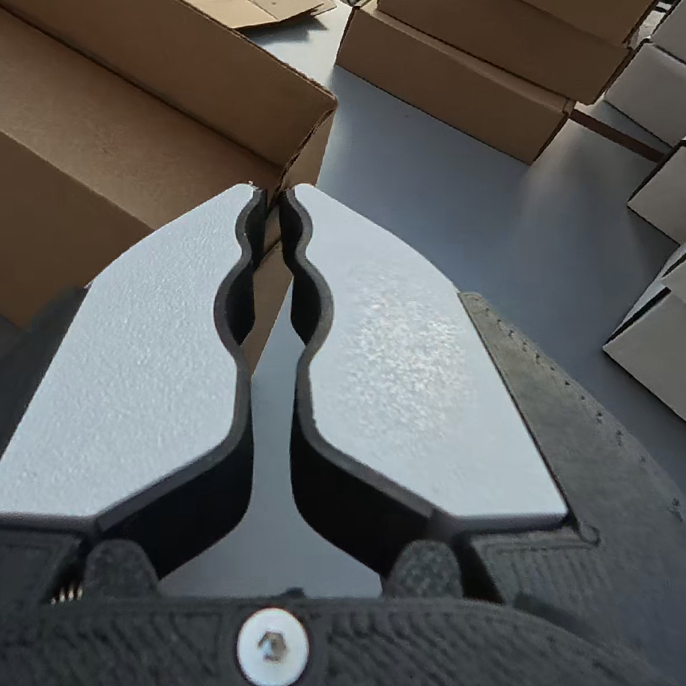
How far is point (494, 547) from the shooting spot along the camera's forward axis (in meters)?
0.07

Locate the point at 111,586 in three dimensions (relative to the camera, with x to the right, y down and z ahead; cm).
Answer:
(-2.2, 2.2, 6.0)

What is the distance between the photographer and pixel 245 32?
38.6cm

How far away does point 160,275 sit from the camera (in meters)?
0.10

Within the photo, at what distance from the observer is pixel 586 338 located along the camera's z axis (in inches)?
12.72

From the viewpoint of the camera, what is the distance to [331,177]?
0.33m

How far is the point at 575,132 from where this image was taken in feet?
1.44

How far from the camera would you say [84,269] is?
16.8cm

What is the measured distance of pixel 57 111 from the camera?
14.8 cm

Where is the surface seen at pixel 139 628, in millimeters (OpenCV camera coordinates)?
(-18, 23, 55)

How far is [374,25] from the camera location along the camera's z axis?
1.207 ft
